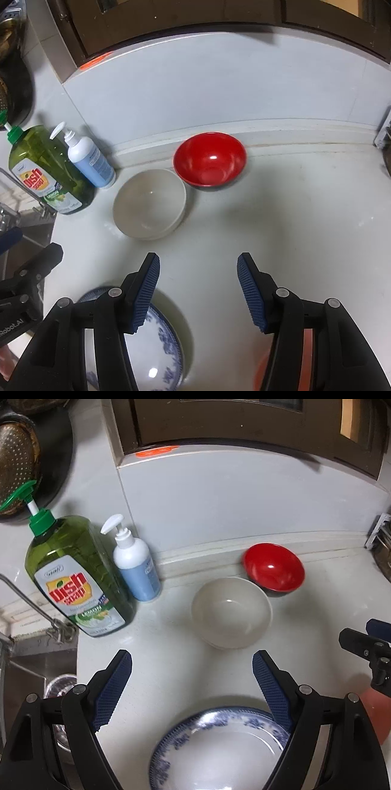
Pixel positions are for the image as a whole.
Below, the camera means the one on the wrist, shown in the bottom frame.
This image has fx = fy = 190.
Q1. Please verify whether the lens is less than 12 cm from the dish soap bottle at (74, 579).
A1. No

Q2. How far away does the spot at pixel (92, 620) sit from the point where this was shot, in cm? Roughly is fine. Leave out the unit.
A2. 26

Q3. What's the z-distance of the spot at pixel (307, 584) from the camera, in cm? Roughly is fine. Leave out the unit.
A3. 36

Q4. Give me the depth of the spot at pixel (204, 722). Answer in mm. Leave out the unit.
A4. 208

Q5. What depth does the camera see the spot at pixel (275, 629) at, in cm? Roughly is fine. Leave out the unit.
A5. 31

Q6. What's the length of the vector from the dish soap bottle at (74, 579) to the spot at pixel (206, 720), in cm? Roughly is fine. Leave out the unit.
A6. 25

